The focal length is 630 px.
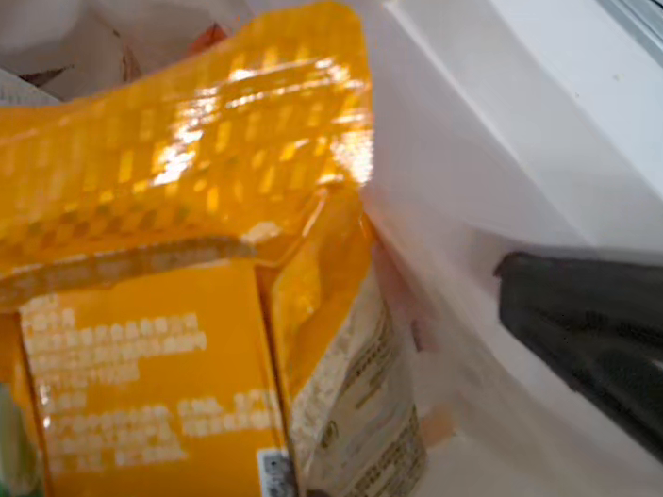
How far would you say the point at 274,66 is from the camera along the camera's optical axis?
79 mm

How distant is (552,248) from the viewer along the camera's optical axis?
10.9 centimetres

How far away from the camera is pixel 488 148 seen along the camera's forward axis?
100mm

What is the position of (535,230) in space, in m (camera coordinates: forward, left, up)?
(0.107, -0.029, 0.003)

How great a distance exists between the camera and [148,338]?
0.080m

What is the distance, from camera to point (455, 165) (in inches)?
4.24

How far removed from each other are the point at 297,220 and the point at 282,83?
0.68 inches

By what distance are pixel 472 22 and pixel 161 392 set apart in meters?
0.063

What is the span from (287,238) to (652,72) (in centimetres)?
48.7

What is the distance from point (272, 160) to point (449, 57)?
0.100 feet

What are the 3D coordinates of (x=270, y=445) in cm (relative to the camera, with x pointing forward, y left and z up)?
(8.4, 0.9, -2.3)

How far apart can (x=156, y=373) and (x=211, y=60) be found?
0.038 metres

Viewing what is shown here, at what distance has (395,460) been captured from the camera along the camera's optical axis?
18.6cm

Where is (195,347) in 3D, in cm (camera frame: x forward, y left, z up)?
(8.1, 1.8, -1.2)

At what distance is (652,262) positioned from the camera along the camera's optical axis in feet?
0.331

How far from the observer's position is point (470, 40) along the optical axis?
93 mm

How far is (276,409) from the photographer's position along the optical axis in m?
0.084
